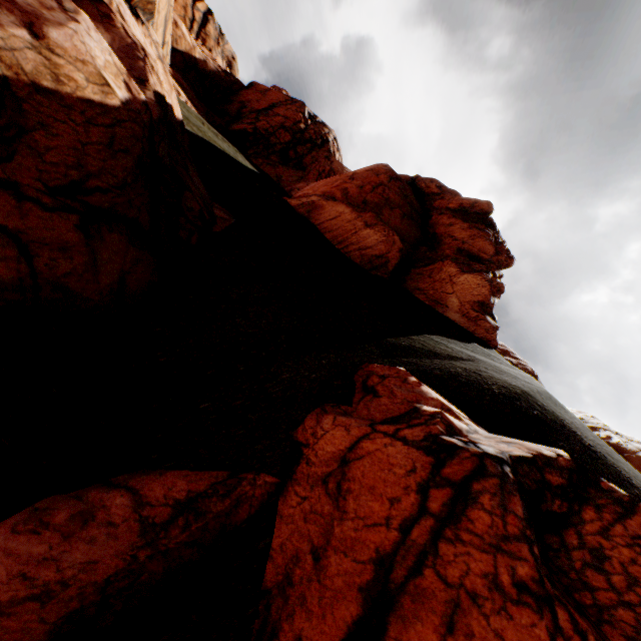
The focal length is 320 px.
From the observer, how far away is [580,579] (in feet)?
10.2

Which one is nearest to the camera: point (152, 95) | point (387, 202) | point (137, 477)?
point (137, 477)

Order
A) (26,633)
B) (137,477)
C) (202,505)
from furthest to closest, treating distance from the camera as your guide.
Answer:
(137,477) > (202,505) > (26,633)

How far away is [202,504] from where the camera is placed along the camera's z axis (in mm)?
4020

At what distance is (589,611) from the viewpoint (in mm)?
2883

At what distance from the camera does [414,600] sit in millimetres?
3004

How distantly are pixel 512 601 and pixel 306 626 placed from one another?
1960mm

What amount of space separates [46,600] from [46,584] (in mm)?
128

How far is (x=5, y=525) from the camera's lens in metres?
3.24

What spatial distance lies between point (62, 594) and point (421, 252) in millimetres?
17135

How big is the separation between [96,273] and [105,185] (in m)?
2.01

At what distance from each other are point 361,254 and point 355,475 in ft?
42.4

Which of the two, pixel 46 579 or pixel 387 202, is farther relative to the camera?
pixel 387 202

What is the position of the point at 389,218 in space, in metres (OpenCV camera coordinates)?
(3.68, -5.45, 17.17)

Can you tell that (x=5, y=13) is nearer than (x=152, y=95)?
Yes

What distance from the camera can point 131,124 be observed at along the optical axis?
6906 millimetres

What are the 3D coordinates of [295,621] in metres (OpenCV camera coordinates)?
(-0.25, 3.09, 3.29)

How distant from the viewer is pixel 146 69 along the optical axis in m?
8.33

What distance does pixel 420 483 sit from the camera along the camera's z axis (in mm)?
3865

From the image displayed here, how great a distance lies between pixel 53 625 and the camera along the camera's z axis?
300cm

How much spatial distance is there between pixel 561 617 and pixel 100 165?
9.34 meters

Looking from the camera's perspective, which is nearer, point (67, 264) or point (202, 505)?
point (202, 505)

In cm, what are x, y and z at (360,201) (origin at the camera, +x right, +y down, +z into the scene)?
(212, -635, 1716)
